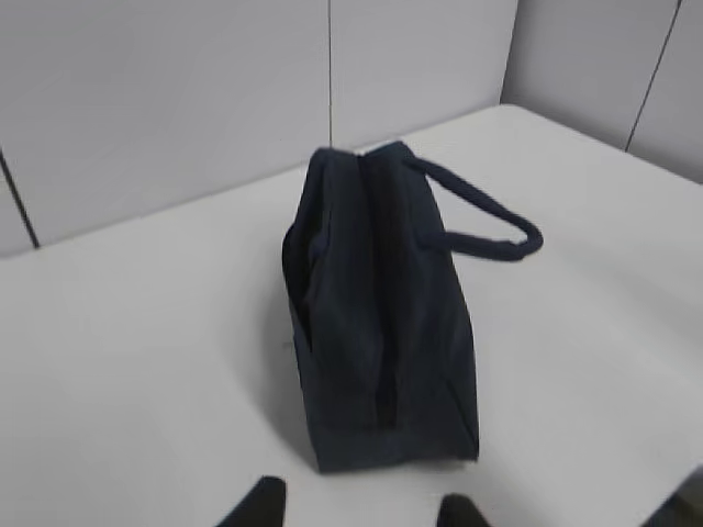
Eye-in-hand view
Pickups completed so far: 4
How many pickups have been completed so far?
So far, 4 pickups have been completed.
Camera-to-pixel (534, 132) range?
Approximately 77.7 cm
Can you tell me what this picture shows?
A dark fabric bag with a loop handle stands on a white surface in front of pale grey panels, with dark gripper tips at the bottom edge.
How much deeper does pixel (617, 282) sit in the image than pixel (676, 509)?
Approximately 17.0 cm
Estimate the distance between the camera and the bag at (379, 329).
Approximately 33.5 cm
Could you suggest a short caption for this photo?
Dark fabric bag on a white surface
Distance from camera to pixel (156, 172): does it exceed 40 cm?
Yes
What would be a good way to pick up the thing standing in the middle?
Lift it by its loop handle
